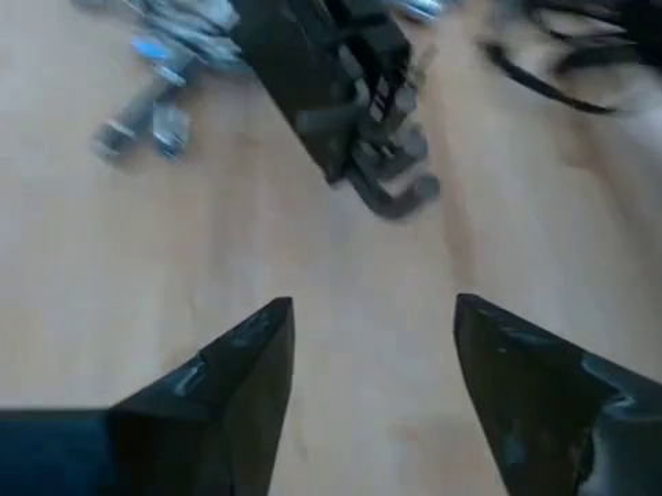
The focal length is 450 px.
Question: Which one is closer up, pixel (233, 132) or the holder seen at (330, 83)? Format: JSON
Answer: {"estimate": "holder seen at (330, 83)"}

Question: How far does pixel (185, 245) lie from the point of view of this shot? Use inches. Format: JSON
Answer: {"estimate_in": 7.5}

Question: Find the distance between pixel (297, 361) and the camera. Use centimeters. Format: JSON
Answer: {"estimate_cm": 17.9}

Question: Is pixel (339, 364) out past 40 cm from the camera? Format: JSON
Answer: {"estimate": false}

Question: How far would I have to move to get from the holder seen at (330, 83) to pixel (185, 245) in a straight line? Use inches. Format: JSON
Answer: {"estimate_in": 3.6}

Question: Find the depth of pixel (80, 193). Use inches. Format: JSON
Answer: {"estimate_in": 7.5}

